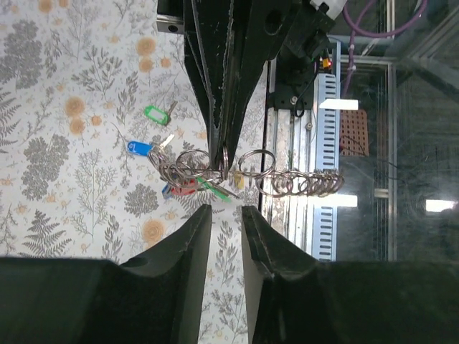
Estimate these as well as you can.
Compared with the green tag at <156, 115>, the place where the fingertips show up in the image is lower.
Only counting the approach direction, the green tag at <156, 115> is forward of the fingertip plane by 0.34 m.
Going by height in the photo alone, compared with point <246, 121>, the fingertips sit lower.
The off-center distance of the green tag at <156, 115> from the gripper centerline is 0.13 m to the left.
